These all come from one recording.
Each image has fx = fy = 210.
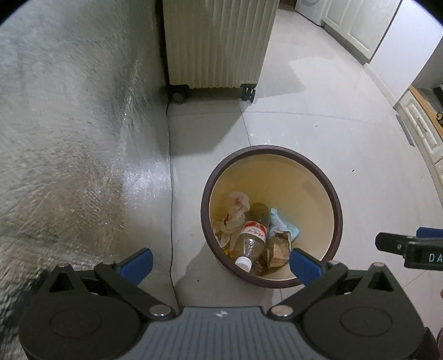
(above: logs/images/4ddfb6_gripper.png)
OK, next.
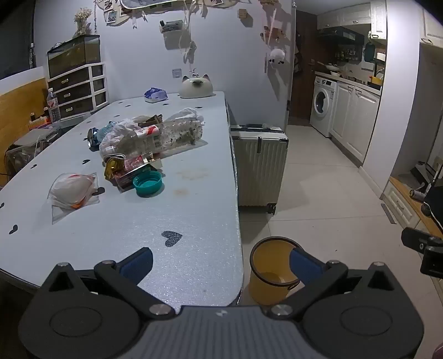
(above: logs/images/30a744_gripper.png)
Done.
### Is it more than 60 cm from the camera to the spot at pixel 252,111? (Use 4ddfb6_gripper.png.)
yes

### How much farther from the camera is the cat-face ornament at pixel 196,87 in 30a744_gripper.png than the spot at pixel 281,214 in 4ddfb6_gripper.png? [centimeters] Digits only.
41.0

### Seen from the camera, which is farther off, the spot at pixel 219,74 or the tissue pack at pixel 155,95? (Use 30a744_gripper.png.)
spot at pixel 219,74

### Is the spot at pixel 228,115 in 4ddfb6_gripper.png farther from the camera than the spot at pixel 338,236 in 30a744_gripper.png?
no

